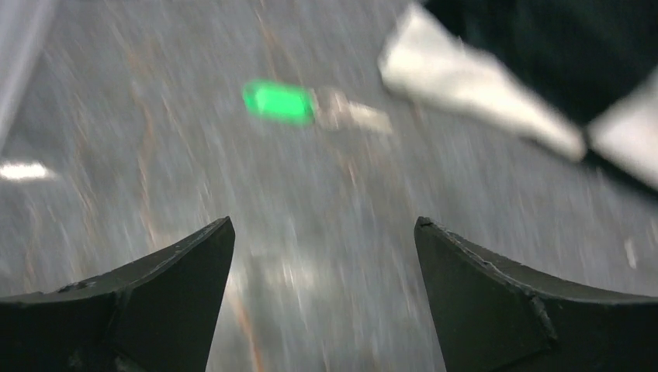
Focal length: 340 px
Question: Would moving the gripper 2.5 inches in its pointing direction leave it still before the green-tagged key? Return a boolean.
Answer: true

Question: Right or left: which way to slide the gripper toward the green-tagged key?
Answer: left

